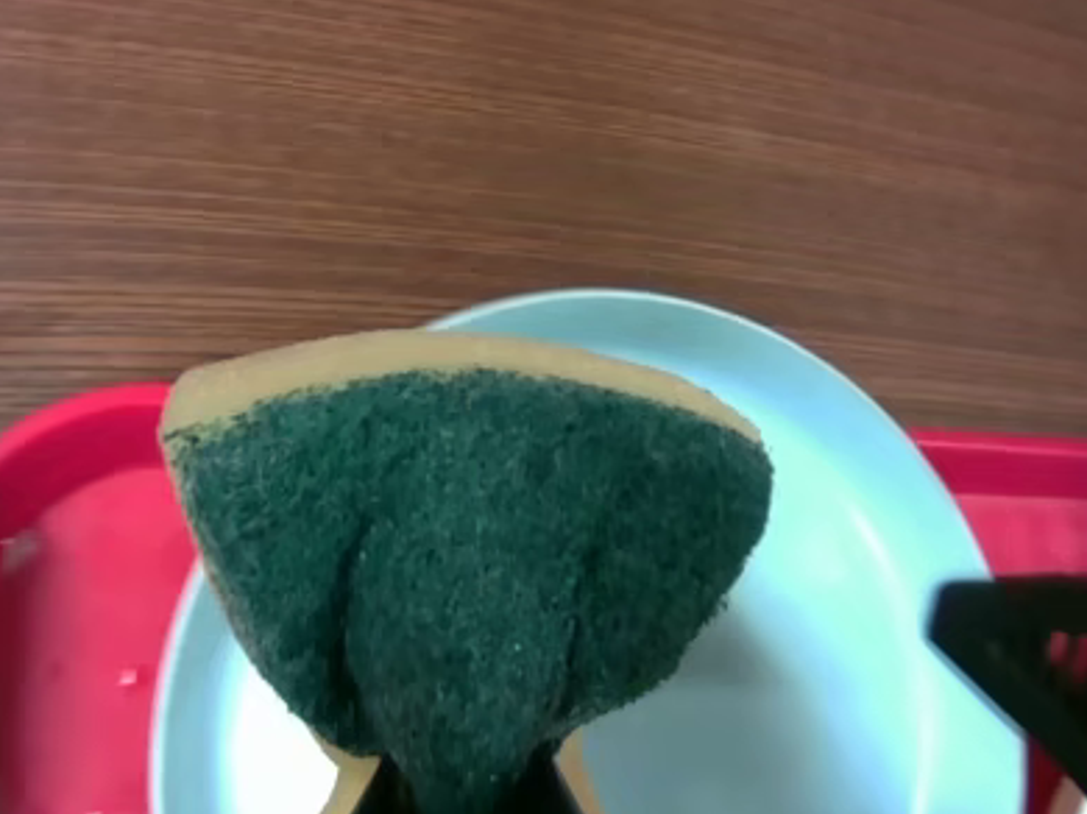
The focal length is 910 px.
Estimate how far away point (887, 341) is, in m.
0.28
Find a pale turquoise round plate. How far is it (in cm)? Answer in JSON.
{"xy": [809, 773], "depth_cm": 22.1}
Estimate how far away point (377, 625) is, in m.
0.08
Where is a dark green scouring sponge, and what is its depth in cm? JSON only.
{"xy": [475, 500], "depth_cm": 7.8}
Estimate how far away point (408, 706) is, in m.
0.08
